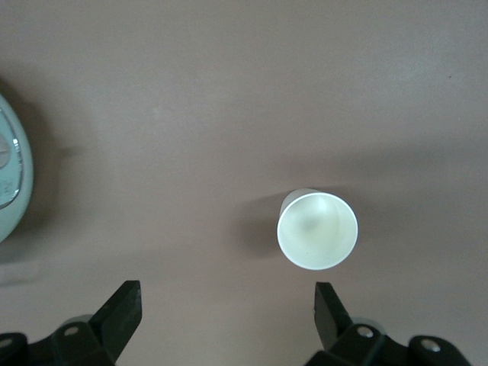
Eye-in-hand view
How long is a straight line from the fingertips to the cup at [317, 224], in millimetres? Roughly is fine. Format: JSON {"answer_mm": 226}
